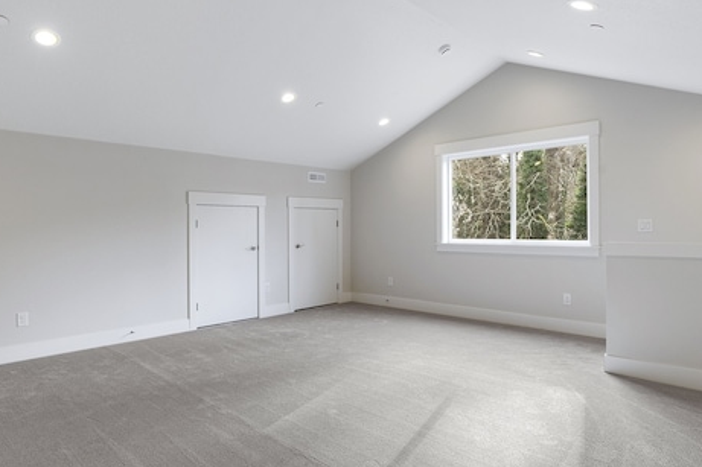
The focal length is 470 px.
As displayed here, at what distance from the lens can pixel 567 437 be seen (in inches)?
108

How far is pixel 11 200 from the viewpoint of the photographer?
4314 mm

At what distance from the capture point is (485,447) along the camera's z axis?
262 cm

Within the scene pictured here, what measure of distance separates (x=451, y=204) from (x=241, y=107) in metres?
3.15

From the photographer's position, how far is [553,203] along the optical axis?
18.6 ft

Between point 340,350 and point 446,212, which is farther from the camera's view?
point 446,212

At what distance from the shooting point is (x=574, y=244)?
17.7ft

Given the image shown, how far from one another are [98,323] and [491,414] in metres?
3.94

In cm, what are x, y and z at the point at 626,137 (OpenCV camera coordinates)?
(282, -99, 488)

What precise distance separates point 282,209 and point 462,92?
2.87 metres

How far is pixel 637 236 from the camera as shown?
4.84 meters

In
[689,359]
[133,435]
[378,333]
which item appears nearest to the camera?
[133,435]

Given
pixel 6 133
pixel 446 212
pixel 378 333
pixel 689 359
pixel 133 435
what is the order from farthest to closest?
pixel 446 212, pixel 378 333, pixel 6 133, pixel 689 359, pixel 133 435

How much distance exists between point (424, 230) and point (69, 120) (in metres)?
4.41

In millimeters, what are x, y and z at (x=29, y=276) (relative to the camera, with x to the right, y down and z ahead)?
(-3025, 399, 4409)

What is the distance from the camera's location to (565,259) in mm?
5344

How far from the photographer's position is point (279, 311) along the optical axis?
6.57 meters

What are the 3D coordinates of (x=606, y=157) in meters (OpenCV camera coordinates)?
(2.69, -0.80, 5.01)

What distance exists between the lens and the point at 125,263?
16.6 ft

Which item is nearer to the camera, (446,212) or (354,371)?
(354,371)

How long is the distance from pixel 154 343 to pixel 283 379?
6.39 ft

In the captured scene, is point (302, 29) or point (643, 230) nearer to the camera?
point (302, 29)

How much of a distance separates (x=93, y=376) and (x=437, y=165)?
4.68 meters
